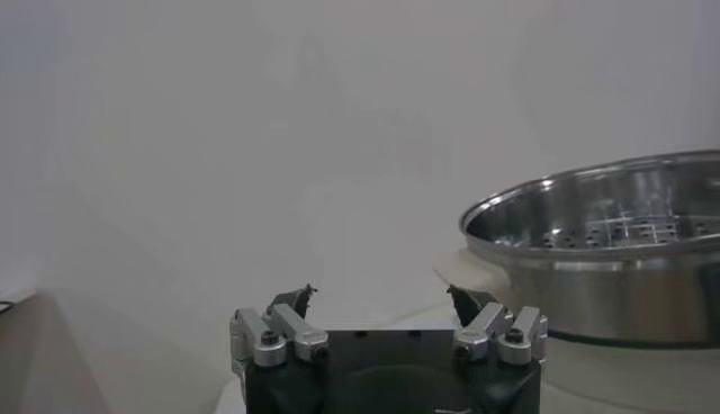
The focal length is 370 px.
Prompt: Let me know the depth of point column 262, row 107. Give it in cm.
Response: From the viewpoint of this photo, point column 262, row 107 is 59.8 centimetres away.

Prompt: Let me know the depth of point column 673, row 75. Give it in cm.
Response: From the viewpoint of this photo, point column 673, row 75 is 69.4 centimetres away.

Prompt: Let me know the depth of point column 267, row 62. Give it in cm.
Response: From the viewpoint of this photo, point column 267, row 62 is 58.7 centimetres away.

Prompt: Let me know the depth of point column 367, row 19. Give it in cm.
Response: From the viewpoint of this photo, point column 367, row 19 is 60.1 centimetres away.

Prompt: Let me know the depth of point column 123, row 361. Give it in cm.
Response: From the viewpoint of this photo, point column 123, row 361 is 63.2 centimetres away.

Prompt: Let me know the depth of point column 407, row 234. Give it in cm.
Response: From the viewpoint of this photo, point column 407, row 234 is 68.1 centimetres away.

